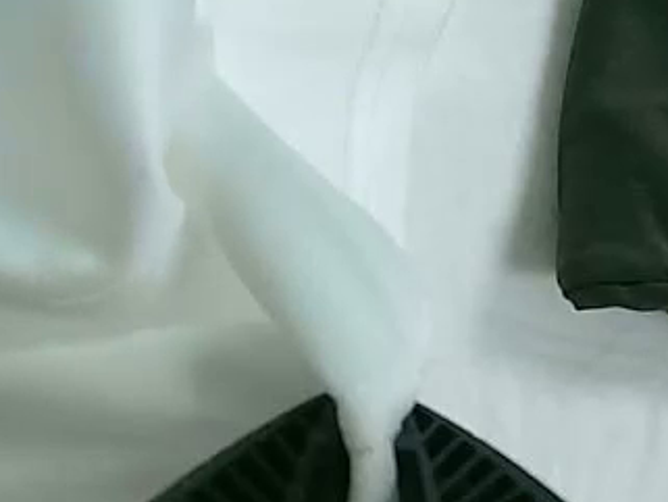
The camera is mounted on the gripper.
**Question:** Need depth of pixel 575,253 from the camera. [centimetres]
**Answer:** roughly 21 cm

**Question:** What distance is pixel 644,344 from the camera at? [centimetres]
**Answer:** roughly 23 cm

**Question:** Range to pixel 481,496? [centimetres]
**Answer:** roughly 11 cm

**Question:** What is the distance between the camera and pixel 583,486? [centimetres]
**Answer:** roughly 22 cm

